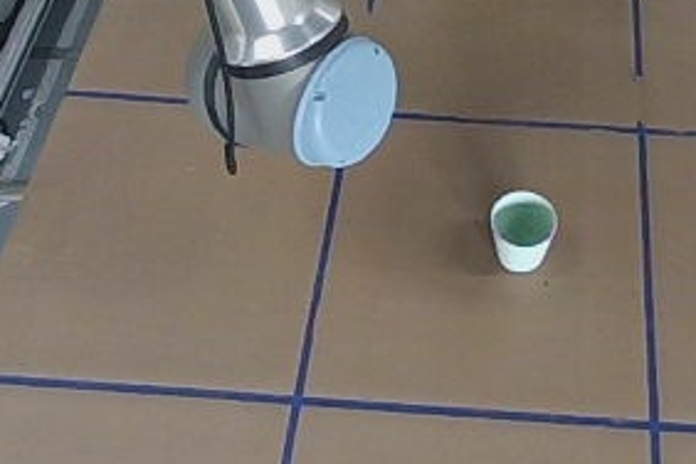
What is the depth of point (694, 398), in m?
1.025
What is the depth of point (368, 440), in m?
0.998
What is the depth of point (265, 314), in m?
1.084
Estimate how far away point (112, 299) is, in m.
1.092
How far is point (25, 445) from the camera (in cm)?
99.7
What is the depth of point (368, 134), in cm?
82.0
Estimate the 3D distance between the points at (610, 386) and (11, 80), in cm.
181.5
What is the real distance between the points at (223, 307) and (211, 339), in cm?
4.3
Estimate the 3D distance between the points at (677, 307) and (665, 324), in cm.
2.9
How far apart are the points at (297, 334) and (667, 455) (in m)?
0.440
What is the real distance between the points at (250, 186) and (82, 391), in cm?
31.2
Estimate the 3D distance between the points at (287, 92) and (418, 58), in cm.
55.0
